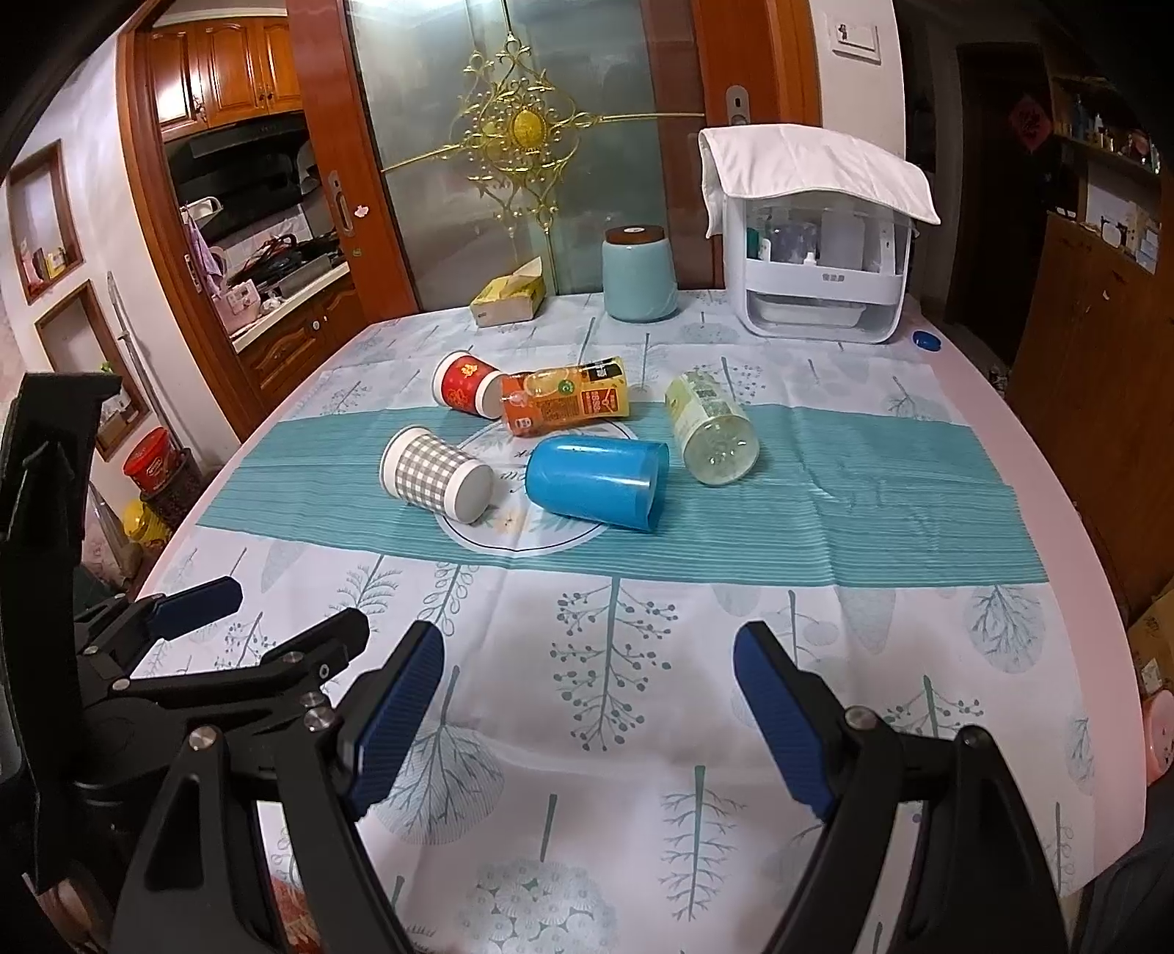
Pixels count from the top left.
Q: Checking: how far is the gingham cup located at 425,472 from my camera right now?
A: roughly 35.5 centimetres
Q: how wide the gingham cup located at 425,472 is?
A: roughly 5.8 centimetres
